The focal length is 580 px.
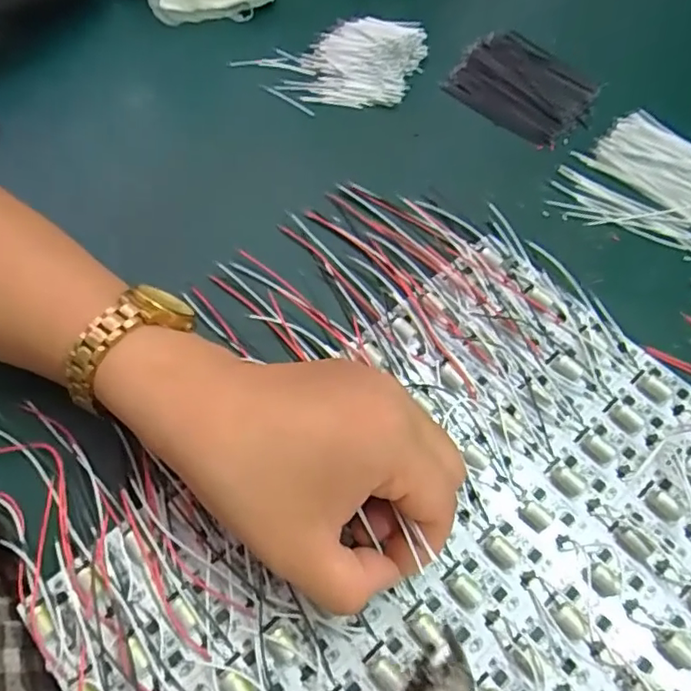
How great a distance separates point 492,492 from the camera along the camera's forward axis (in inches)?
10.06

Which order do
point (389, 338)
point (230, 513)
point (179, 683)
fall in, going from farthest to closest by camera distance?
1. point (389, 338)
2. point (179, 683)
3. point (230, 513)

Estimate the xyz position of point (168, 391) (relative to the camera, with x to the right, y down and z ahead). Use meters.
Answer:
(-0.063, 0.016, 0.208)

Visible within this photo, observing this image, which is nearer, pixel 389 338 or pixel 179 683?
pixel 179 683

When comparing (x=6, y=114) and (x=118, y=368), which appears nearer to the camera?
(x=118, y=368)

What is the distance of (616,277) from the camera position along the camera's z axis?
12.46 inches

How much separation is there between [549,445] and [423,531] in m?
0.089

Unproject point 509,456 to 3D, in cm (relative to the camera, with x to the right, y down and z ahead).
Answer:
(7.5, 5.0, 26.4)

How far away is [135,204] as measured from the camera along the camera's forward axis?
0.404 m

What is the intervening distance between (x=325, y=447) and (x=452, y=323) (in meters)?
0.133

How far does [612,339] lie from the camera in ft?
0.963

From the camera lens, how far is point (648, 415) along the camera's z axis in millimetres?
274

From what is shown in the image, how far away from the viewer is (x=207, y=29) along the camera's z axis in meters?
0.416

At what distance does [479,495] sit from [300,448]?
105mm

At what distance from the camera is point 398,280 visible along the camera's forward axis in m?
0.314

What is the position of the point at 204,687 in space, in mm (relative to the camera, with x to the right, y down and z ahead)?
(-54, 130, 221)

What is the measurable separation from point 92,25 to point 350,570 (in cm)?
41.7

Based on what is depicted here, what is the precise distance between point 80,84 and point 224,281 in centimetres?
21.2

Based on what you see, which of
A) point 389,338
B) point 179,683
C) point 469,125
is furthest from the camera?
point 469,125

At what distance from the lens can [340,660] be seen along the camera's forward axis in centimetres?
22.5

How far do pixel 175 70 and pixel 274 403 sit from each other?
0.317 metres

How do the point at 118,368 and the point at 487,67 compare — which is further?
the point at 487,67

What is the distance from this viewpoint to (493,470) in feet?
0.849
